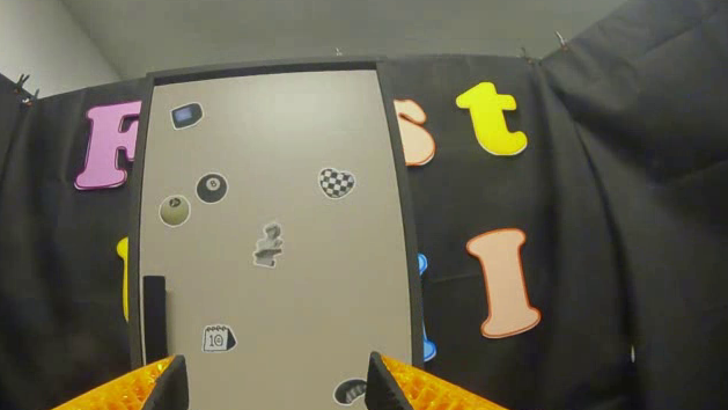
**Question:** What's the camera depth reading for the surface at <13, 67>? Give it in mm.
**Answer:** 1050 mm

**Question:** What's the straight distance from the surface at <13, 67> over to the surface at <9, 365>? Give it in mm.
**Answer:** 1472 mm

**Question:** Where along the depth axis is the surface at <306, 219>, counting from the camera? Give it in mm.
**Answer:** 475 mm

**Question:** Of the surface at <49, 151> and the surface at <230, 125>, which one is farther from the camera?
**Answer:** the surface at <49, 151>

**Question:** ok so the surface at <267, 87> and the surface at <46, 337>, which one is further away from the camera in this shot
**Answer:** the surface at <46, 337>

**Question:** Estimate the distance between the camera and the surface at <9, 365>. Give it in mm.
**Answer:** 637 mm

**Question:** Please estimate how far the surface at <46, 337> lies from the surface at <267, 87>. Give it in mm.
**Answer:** 997 mm

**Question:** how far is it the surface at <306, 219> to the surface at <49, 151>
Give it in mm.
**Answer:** 1075 mm

